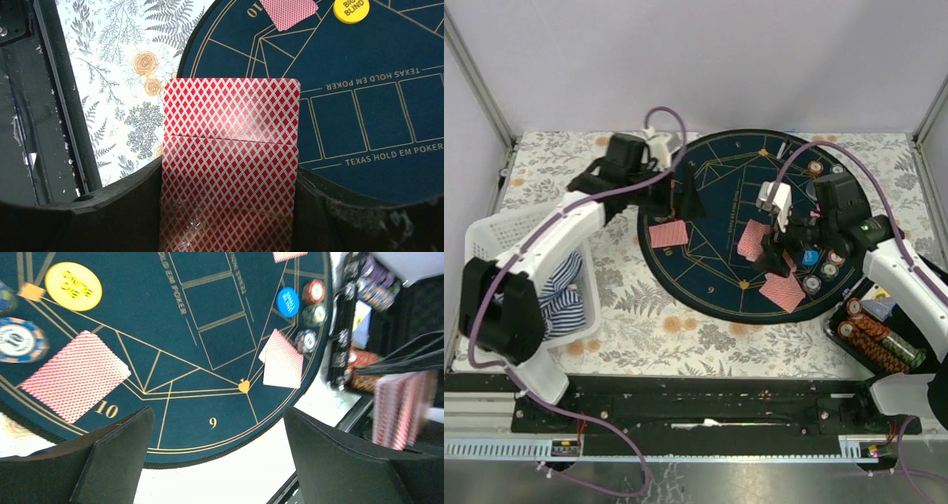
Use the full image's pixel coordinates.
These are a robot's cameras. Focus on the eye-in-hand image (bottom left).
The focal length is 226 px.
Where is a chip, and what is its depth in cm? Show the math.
Location: (16, 341)
Endpoints: (24, 320), (24, 362)
Size in the image = 362 - 320 = 42 px
True size: about 3.9 cm
Depth = focal length * true size / size in the image = 226 * 3.9 / 42 = 21.0 cm
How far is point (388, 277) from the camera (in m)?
0.491
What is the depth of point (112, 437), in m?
0.091
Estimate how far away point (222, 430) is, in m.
0.352
